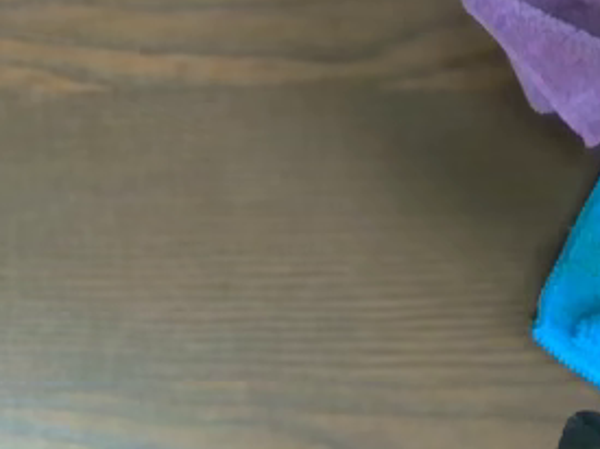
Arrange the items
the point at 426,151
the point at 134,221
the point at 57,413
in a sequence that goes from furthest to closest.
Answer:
the point at 426,151 > the point at 134,221 > the point at 57,413

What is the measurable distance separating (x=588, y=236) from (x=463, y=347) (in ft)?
0.264

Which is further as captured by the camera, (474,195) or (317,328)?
(474,195)

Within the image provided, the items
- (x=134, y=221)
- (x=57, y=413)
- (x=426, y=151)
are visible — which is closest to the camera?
(x=57, y=413)

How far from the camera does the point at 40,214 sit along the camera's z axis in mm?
339

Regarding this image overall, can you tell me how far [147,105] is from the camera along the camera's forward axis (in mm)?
358

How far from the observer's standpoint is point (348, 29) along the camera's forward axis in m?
0.379

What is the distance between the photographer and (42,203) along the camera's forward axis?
1.118 feet

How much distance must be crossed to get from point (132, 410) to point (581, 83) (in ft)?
0.845

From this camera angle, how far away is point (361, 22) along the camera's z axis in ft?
1.248

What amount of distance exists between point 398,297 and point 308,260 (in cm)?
4.6

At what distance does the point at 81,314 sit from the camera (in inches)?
12.99

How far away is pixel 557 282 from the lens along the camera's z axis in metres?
0.350

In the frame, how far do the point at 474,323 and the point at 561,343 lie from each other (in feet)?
0.127

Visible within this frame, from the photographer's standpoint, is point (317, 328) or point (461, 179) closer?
point (317, 328)

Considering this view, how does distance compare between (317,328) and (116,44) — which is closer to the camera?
(317,328)

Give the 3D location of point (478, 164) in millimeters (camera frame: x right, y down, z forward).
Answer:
(87, -30, 367)

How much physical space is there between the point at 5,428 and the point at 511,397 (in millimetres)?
234

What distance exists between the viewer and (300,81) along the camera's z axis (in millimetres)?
369

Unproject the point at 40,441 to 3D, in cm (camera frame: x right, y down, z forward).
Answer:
(-12.0, 10.0, 31.5)

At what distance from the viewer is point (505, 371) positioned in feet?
1.130

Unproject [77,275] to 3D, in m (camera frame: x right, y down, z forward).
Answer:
(-0.108, 0.025, 0.334)

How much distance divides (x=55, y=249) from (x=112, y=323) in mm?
47
